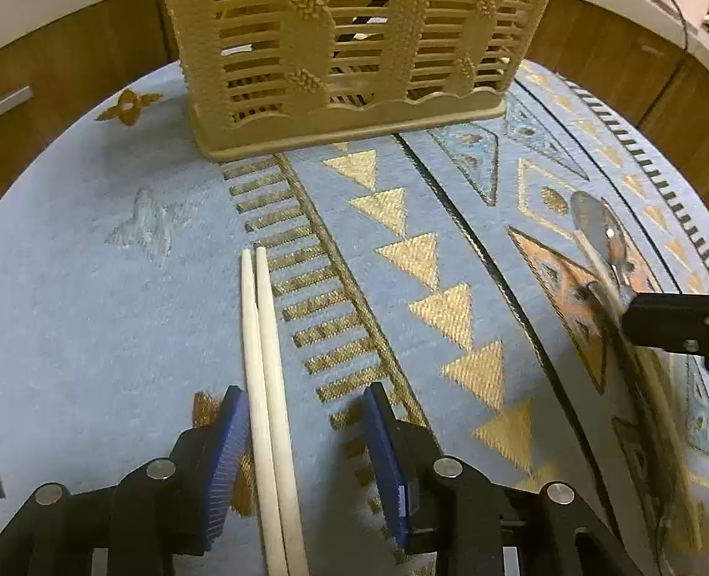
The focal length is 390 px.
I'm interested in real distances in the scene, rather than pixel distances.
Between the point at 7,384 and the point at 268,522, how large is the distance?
12.4 centimetres

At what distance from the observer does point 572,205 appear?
0.188 m

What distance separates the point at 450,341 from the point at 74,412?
0.148 meters

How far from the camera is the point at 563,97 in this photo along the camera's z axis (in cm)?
24.4

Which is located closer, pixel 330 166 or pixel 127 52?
pixel 330 166

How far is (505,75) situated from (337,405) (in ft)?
0.643

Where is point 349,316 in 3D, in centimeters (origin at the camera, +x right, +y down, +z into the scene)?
(-0.2, 1.0, 14.3)

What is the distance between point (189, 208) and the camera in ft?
0.511

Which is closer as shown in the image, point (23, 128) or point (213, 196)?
point (213, 196)

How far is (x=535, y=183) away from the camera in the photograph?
0.622 feet

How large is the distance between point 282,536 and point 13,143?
31.8cm

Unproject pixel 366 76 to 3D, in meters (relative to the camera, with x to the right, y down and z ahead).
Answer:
(0.008, -0.095, 0.155)

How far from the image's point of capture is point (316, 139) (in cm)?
17.7

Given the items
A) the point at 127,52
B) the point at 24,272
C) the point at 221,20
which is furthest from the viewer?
the point at 127,52

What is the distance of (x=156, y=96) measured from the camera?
19.0 centimetres

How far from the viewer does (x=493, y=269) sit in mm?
160

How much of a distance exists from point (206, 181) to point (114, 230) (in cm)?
4.8

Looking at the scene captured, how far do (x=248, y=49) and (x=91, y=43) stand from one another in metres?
0.157

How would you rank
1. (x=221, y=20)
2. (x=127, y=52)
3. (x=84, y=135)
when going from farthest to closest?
1. (x=127, y=52)
2. (x=84, y=135)
3. (x=221, y=20)

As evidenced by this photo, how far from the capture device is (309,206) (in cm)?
16.3

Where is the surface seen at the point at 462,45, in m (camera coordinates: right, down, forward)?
(0.055, -0.116, 0.153)

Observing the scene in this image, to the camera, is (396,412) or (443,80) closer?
(396,412)

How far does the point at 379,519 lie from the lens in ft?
0.365
